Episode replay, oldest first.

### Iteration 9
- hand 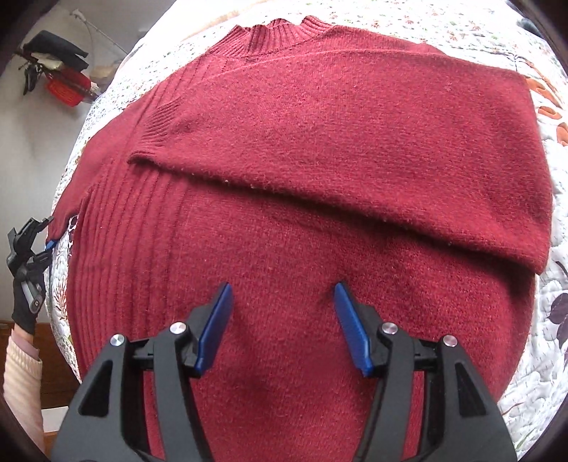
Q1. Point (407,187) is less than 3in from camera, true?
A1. no

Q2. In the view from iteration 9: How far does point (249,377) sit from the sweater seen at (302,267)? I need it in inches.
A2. 3.0in

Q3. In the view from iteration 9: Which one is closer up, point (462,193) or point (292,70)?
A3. point (462,193)


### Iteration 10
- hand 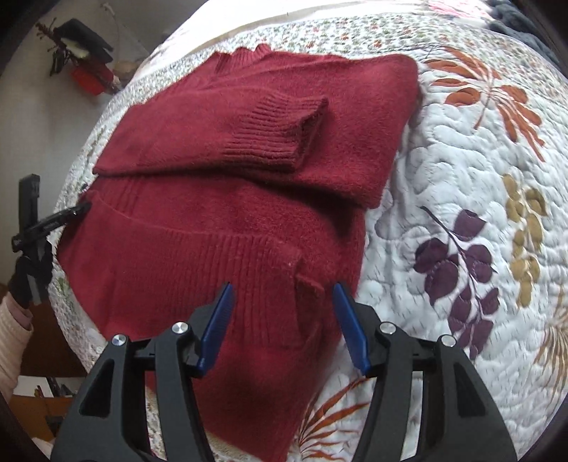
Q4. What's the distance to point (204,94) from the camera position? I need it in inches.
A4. 8.7in

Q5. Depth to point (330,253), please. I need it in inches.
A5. 4.9in

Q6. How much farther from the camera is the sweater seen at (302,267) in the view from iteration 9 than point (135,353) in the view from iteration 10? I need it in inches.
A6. 2.0in

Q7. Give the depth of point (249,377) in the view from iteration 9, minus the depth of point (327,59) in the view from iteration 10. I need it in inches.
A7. -2.6in

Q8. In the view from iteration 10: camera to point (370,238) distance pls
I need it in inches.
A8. 5.3in

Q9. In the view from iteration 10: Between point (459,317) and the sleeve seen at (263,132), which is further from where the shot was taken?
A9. the sleeve seen at (263,132)

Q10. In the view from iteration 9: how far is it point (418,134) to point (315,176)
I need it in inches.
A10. 2.7in

